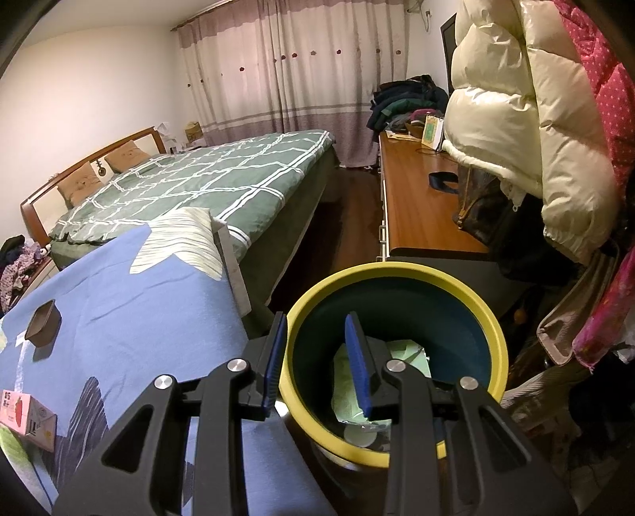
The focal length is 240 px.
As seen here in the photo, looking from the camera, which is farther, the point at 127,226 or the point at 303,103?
the point at 303,103

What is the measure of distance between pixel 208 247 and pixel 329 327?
189 millimetres

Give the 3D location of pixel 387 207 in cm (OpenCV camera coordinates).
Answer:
(22.1, -15.9, 70.7)

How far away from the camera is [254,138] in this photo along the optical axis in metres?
2.025

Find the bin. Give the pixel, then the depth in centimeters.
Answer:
(492, 330), 20.2 centimeters

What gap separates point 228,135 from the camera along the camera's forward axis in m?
2.806

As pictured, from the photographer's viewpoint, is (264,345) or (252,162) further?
(252,162)

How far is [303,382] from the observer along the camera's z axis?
239mm

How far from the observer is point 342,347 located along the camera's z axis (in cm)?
34.0

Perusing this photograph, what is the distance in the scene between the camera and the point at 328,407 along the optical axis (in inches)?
11.34

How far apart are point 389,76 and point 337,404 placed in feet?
9.972

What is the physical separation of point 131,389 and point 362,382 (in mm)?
193

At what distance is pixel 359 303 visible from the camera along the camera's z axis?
1.032 feet

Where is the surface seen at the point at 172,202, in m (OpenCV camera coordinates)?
(-0.679, -0.274, 1.001)

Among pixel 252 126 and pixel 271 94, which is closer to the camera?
pixel 271 94

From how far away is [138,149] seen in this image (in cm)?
197.7

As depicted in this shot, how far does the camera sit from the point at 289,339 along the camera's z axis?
0.231 meters

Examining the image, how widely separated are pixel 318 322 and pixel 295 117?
9.442 feet
